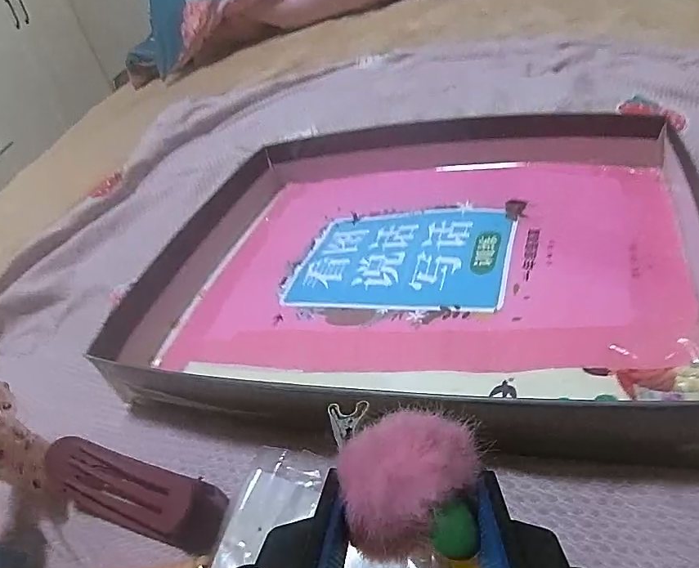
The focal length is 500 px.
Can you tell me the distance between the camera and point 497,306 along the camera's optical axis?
0.228 metres

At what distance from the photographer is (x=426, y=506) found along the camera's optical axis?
0.098m

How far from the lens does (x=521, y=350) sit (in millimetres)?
204

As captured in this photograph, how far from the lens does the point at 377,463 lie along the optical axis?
0.347 ft

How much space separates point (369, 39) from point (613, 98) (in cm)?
54.4

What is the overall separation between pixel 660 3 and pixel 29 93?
266.7 centimetres

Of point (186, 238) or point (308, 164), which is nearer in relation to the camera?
point (186, 238)

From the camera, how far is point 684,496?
0.130 m

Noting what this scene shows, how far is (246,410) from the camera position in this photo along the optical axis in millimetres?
209

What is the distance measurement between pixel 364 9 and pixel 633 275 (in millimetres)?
1152

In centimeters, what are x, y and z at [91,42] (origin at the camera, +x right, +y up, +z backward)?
(-152.8, 145.8, -242.5)

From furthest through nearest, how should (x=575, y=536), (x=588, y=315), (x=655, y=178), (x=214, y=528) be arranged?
(x=655, y=178) > (x=588, y=315) > (x=214, y=528) > (x=575, y=536)

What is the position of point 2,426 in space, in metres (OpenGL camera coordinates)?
(-0.181, -0.063, -0.206)

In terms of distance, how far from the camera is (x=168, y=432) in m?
0.238

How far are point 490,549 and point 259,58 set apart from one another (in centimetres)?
110.2

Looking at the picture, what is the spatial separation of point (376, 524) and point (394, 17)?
1.036 metres

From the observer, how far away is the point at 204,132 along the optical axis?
0.586 m

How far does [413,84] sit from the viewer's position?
0.493 meters

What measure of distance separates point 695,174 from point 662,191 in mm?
51

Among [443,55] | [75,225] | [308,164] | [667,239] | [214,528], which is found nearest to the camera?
[214,528]

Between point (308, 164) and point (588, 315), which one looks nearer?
point (588, 315)

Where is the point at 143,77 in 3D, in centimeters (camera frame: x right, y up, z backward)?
(-67.0, 68.1, -142.9)

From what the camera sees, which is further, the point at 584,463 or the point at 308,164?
the point at 308,164
